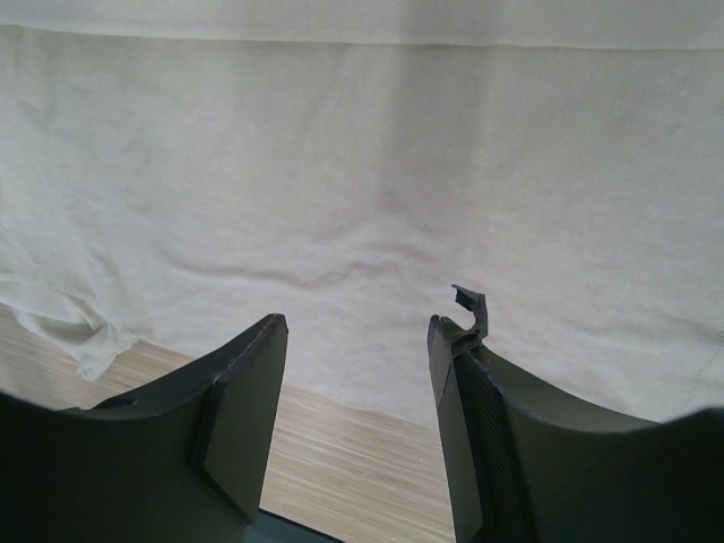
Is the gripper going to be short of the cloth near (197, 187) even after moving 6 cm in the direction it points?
Yes.
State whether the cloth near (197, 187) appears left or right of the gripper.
left
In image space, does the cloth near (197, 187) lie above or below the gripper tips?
Above.
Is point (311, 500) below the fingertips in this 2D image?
Yes.
